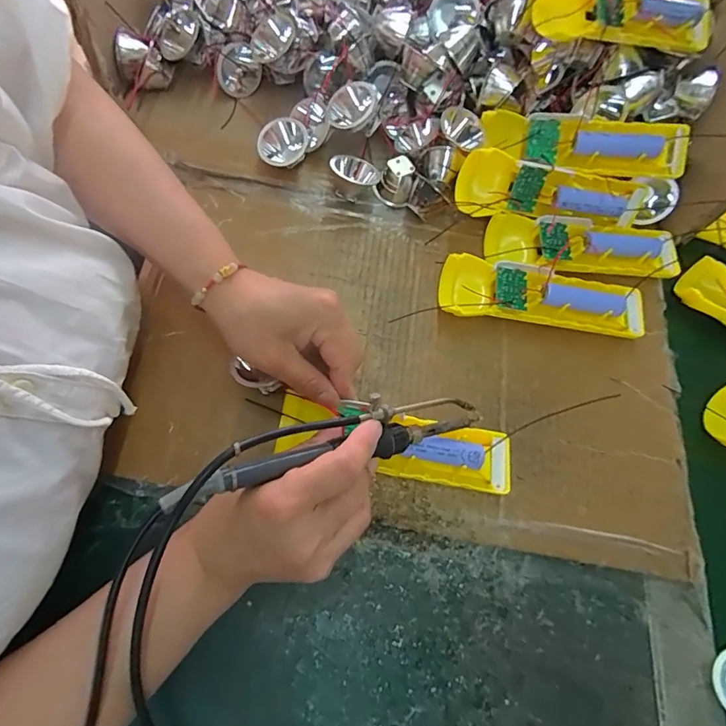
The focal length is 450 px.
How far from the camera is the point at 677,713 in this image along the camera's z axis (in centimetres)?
29.3

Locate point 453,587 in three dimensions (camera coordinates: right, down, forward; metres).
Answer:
(0.057, 0.146, 0.310)

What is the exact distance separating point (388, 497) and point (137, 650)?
6.69 inches

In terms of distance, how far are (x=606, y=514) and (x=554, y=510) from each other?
34 millimetres

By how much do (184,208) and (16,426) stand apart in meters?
0.162

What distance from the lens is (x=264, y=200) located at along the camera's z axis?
1.277 ft

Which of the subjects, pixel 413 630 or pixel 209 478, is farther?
pixel 413 630

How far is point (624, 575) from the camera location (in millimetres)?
319

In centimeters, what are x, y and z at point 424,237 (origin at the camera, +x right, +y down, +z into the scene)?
(5.2, -11.1, 40.4)

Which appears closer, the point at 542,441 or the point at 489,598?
the point at 489,598

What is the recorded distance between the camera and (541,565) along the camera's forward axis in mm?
318

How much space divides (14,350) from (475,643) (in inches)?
12.09

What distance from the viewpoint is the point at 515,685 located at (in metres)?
0.291

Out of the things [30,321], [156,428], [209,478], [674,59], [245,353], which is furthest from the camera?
[674,59]

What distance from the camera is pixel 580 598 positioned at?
1.028 ft

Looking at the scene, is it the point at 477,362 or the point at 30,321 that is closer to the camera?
the point at 30,321

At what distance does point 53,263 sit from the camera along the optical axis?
0.698ft

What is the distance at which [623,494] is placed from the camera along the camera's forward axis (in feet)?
1.104

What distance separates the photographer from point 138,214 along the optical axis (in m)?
0.266

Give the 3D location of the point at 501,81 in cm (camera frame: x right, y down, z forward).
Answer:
(11.1, -23.1, 37.5)

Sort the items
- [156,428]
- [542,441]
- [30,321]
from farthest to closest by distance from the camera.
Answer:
[542,441]
[156,428]
[30,321]

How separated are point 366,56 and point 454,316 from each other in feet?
0.790

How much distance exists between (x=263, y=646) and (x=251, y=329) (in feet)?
0.642
